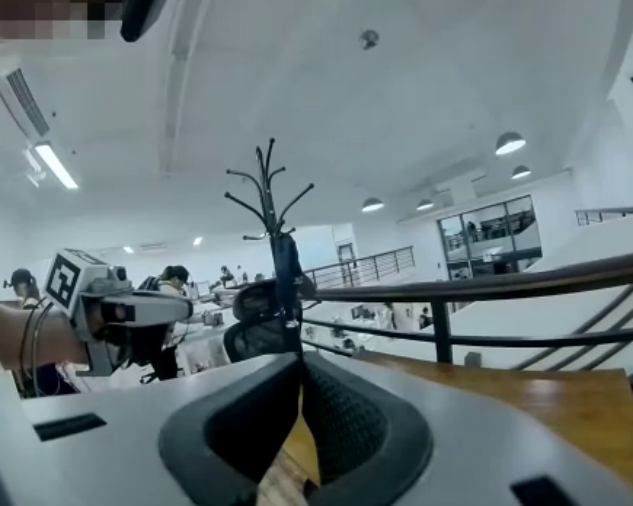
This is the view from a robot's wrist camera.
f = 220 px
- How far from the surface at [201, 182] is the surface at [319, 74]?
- Estimated: 3.02 meters.
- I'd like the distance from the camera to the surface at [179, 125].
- The surface at [179, 125] sits about 2.48 meters away.
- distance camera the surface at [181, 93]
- The depth is 1.93 meters.
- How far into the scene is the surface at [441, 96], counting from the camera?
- Its depth is about 2.98 meters.
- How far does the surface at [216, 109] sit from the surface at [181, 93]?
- ~0.70 meters
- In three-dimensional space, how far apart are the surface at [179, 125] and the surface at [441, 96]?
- roughly 4.15 meters
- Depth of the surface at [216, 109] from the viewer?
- 2.59 meters, roughly.
